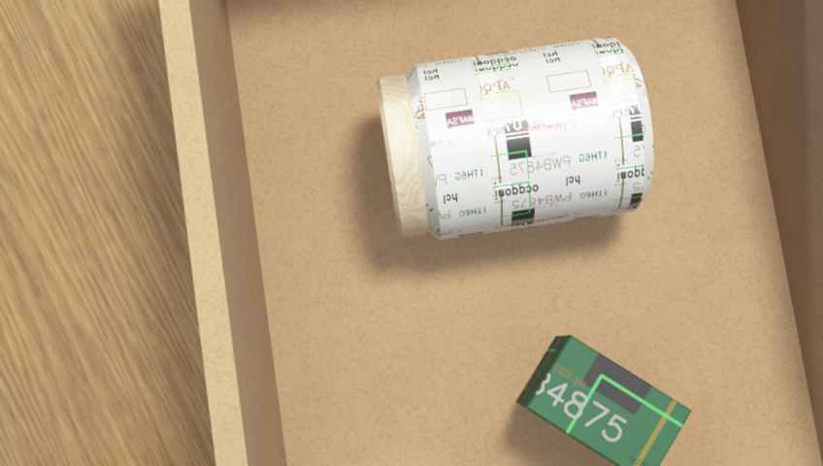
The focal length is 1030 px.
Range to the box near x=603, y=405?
48.3 centimetres
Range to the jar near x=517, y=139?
46.6 centimetres
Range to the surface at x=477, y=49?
55.8 centimetres
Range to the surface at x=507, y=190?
47.4 centimetres
